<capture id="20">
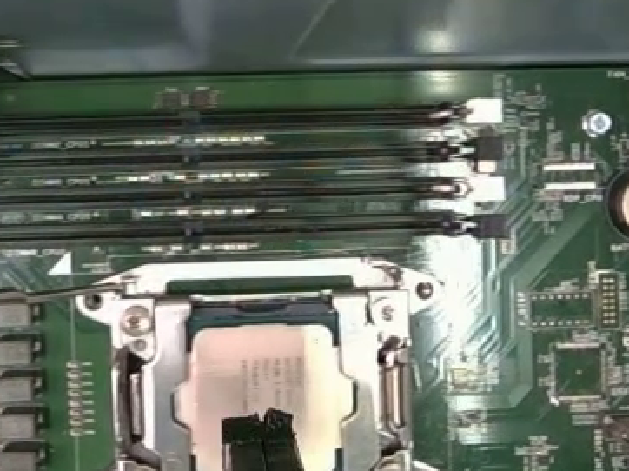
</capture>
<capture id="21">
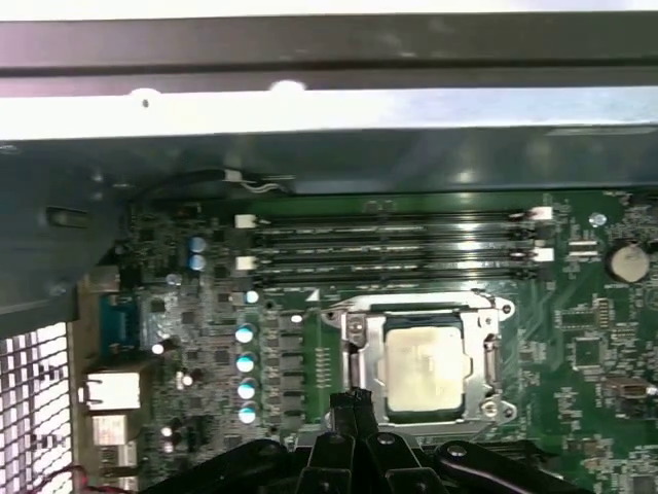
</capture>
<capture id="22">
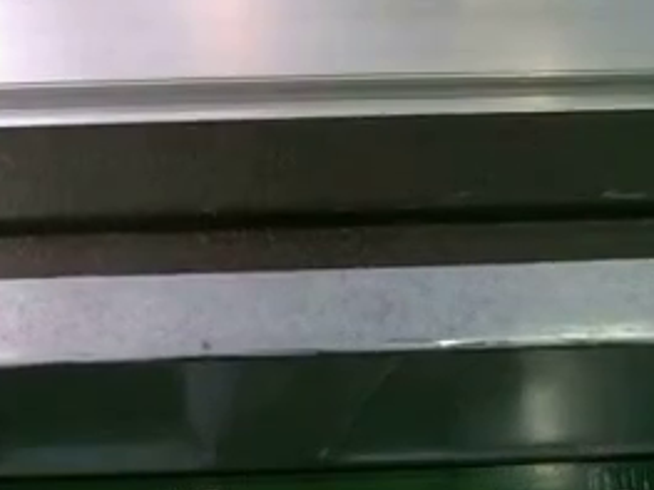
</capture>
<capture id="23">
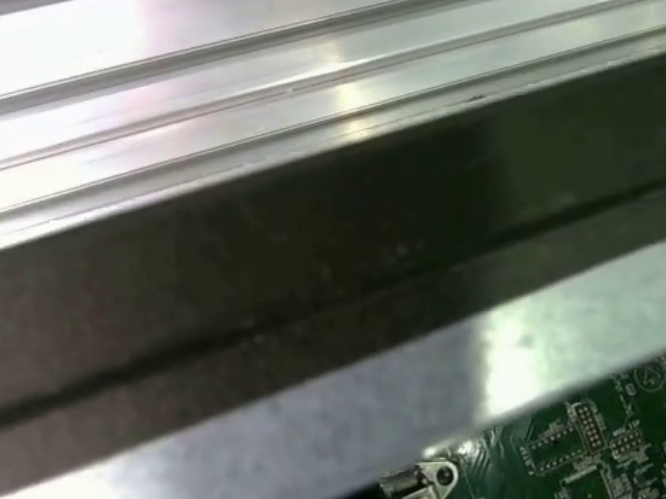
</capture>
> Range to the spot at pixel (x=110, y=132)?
0.200m
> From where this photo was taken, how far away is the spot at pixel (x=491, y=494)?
0.184m
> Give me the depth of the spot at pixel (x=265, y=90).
0.214m
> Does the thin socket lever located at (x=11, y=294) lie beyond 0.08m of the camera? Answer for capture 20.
Yes
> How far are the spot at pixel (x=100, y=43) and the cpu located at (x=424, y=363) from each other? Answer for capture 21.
0.191m
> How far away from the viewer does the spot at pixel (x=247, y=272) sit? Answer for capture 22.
0.074m
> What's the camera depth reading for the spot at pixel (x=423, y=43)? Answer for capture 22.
0.283m
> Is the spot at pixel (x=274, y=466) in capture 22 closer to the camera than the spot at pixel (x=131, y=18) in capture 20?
No
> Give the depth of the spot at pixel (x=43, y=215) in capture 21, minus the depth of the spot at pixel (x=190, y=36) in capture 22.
-0.153m
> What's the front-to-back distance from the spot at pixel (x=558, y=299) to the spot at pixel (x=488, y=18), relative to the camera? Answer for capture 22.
0.211m
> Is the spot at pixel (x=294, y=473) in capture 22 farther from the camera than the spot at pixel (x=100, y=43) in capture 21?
Yes
